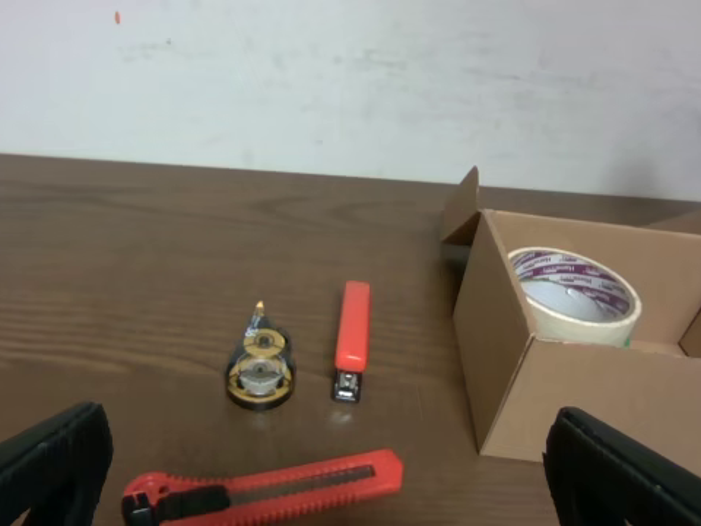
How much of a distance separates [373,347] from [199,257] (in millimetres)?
183

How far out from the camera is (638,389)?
24.6 centimetres

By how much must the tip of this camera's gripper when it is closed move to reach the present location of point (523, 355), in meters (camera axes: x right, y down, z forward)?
(0.092, 0.013, 0.147)

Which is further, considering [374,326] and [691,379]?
[374,326]

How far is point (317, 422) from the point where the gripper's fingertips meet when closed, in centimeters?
21.1

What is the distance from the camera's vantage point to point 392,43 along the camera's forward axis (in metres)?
0.53

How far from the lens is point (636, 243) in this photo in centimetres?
36.4

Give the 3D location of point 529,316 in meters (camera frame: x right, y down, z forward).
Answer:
(0.091, 0.027, 0.247)

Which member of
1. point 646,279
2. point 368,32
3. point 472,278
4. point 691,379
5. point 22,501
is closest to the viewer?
point 22,501

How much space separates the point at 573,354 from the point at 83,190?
50.5 cm

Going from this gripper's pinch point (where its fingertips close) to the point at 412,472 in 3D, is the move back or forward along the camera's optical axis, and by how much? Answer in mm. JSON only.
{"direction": "forward", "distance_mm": 180}

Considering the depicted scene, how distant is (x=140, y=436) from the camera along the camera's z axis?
27.1 cm

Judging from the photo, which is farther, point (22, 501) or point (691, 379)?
point (691, 379)

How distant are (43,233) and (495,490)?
0.44 m

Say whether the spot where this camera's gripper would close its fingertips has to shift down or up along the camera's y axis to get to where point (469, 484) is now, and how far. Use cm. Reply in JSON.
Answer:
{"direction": "down", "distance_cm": 9.3}

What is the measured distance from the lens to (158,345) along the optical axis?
0.33m

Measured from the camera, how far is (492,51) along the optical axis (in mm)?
543

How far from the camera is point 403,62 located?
0.54 metres

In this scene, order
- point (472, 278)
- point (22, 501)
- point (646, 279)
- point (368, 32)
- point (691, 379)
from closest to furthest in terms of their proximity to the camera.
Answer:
point (22, 501)
point (691, 379)
point (472, 278)
point (646, 279)
point (368, 32)

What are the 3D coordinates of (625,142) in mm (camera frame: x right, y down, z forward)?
(347, -152, 613)

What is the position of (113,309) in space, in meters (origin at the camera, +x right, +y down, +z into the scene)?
(-0.185, 0.036, 0.359)

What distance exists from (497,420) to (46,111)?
591 mm

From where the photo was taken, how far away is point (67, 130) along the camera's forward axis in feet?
1.83

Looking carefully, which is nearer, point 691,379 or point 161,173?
point 691,379

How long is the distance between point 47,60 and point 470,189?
19.22 inches

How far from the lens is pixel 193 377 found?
0.31 metres

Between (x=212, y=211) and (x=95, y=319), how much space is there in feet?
0.62
